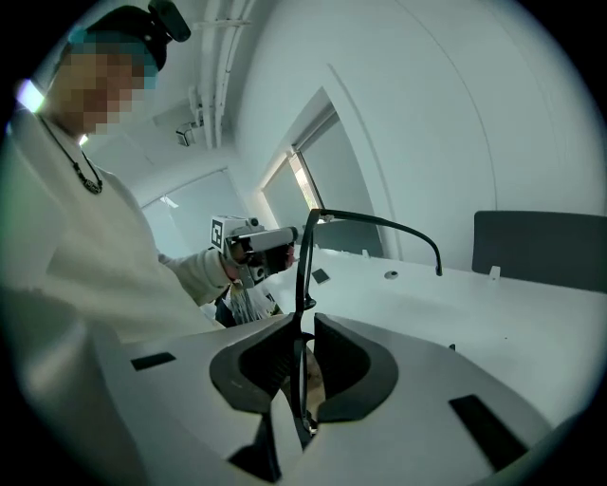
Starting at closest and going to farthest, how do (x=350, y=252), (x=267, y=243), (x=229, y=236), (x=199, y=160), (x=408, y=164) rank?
(x=267, y=243) < (x=229, y=236) < (x=408, y=164) < (x=350, y=252) < (x=199, y=160)

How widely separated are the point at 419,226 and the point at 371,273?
338 mm

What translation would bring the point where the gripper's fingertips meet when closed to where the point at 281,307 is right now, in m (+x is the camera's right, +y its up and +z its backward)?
(-0.132, -0.285, -0.630)

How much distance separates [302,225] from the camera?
187.0cm

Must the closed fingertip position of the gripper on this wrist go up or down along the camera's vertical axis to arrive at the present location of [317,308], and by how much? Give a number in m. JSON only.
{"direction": "down", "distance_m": 0.240}

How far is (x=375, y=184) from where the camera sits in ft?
2.15

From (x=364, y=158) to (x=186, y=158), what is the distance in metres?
2.86

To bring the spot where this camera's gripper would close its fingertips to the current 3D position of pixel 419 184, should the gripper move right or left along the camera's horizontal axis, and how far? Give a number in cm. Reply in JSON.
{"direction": "right", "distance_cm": 49.6}

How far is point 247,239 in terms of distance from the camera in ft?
0.78

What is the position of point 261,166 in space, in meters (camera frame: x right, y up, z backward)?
(-0.599, 1.039, -1.702)

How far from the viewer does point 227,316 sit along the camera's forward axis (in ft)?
1.84

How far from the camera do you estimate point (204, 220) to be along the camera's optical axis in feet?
6.99

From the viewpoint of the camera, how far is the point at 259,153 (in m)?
1.55

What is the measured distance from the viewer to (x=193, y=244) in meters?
2.07

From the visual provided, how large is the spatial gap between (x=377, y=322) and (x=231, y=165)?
9.616ft

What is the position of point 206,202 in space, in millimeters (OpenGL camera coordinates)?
(-1729, 733, -2112)

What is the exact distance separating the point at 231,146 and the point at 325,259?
2.67 meters

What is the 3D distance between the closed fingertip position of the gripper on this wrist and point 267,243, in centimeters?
13.3

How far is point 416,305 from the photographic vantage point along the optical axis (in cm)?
41.2

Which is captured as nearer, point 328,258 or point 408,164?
point 408,164

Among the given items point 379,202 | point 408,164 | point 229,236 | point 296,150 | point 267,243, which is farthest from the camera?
point 296,150

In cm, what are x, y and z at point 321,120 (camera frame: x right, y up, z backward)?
(10.6, 91.9, -84.9)

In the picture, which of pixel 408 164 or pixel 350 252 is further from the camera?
pixel 350 252

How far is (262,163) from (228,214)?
1.17 meters

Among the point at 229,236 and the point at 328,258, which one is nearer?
the point at 229,236

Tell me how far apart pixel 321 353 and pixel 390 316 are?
0.47 m

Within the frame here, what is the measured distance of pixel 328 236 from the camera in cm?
109.8
